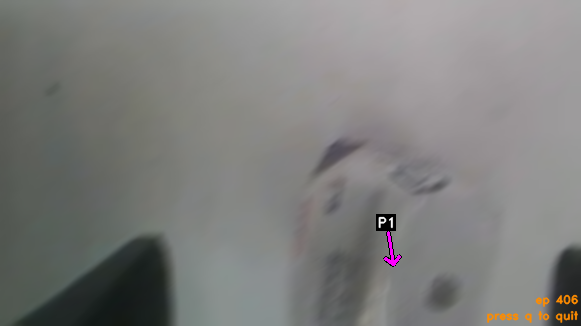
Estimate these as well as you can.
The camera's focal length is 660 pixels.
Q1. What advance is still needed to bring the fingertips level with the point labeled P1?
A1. 3 cm or so.

